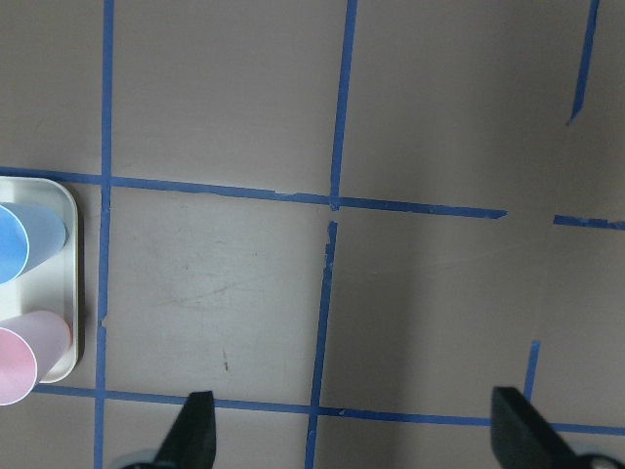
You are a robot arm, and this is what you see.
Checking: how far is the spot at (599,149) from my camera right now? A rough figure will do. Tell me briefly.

Approximately 48 cm.

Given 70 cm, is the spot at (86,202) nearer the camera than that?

yes

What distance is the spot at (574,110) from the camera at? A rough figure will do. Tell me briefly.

Approximately 47 cm.

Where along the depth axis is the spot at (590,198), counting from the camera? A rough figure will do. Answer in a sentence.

It's roughly 49 cm from the lens.

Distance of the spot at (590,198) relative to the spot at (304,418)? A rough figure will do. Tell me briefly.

~40 cm

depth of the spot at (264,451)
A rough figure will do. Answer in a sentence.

The camera is 52 cm from the spot at (264,451).

